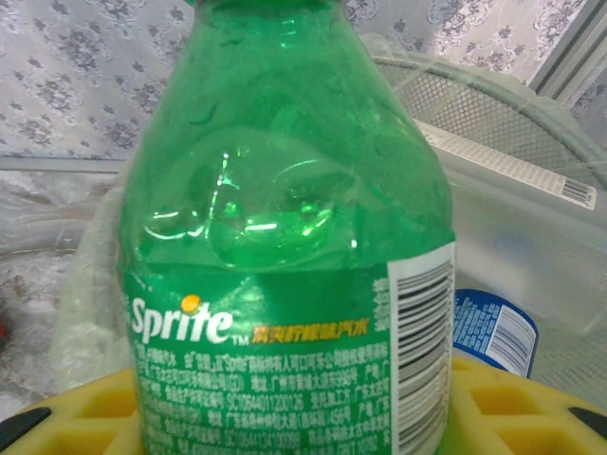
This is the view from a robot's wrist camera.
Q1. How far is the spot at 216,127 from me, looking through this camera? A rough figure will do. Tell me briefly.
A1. 60 mm from the camera.

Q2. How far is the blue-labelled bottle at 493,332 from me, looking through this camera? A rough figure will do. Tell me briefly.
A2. 181 mm from the camera.

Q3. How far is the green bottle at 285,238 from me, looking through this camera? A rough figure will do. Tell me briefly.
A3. 52 mm from the camera.

